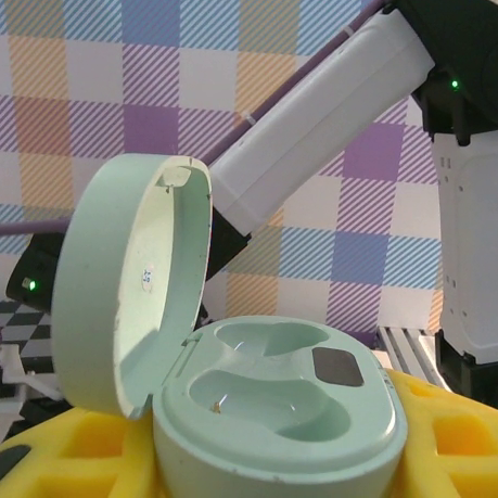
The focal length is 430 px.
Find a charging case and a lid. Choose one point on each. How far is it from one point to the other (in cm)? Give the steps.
Charging case: at (271, 406), depth ≈ 6.9 cm
Lid: at (110, 307), depth ≈ 5.3 cm
Gap across the image ≈ 2.7 cm
Depth gap = 6.9 − 5.3 = 1.6 cm
Total distance = √(gap across the image² + depth gap²) = √(2.7² + 1.6²) = 3.1 cm
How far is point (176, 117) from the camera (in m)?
0.666
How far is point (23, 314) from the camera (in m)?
0.595
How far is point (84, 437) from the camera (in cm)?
6.8
